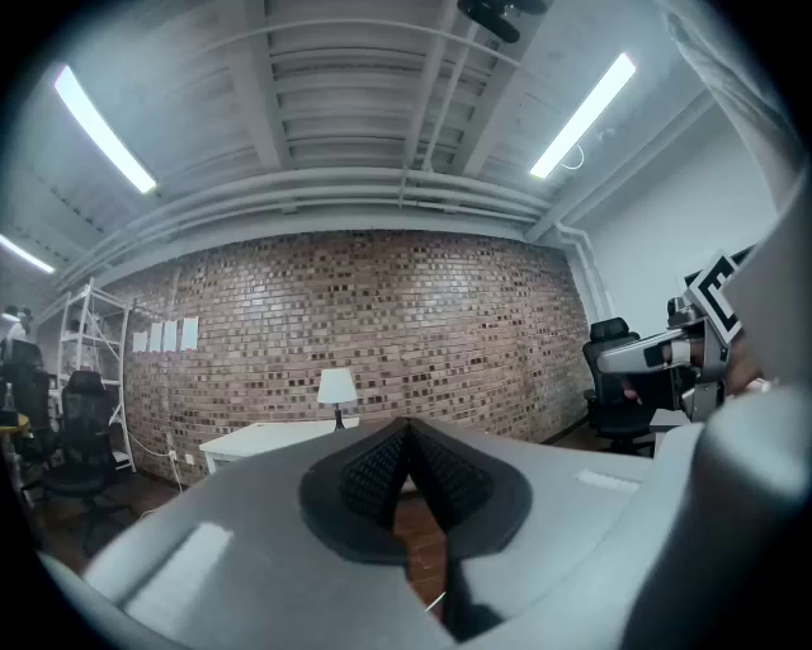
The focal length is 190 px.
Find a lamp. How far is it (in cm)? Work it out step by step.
Location: (336, 386)
Opposite edges: (320, 402), (355, 393)
Apparent size = √((355 - 320)² + (402 - 393)²) = 36 px
True size ≈ 18.3 cm
Distance from the camera = focal length × true size / apparent size = 190 × 18.3 / 36 = 96.6 cm
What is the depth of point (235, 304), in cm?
131.0
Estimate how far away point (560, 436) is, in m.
1.632
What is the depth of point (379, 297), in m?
1.572
